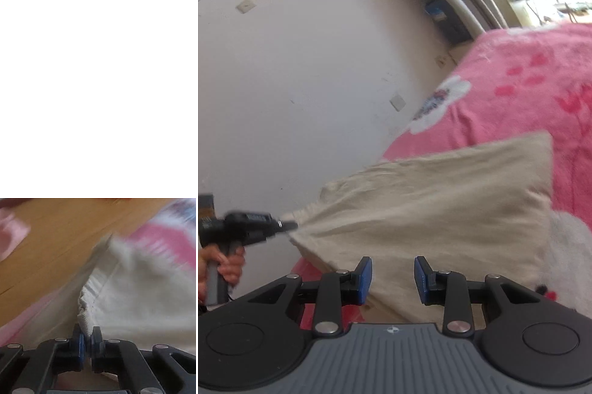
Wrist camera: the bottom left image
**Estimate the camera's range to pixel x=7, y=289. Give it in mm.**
About 742 millimeters

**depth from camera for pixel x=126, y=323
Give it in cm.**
About 19.7 centimeters

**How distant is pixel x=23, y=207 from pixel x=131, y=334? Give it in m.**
About 0.986 meters

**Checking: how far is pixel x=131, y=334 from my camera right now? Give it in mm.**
About 192 millimeters

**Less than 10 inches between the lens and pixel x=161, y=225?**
Nope

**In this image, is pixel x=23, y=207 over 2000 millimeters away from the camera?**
Nope

